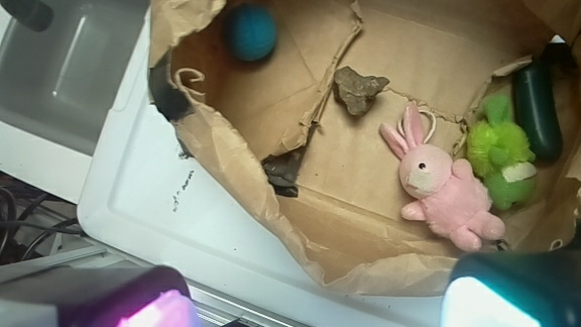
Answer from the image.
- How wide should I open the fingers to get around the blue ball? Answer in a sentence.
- The blue ball is roughly 37 mm across.
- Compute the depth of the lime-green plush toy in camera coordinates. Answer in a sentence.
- The depth of the lime-green plush toy is 213 mm.
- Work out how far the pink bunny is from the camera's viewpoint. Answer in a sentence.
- From the viewpoint of this photo, the pink bunny is 206 mm away.
